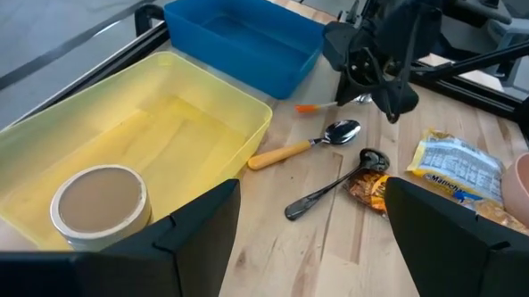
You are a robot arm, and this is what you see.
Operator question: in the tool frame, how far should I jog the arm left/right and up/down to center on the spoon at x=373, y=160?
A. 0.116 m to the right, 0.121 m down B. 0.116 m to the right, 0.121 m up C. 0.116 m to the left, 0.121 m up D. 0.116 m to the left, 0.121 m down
A

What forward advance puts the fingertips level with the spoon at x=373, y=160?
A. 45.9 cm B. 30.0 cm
B

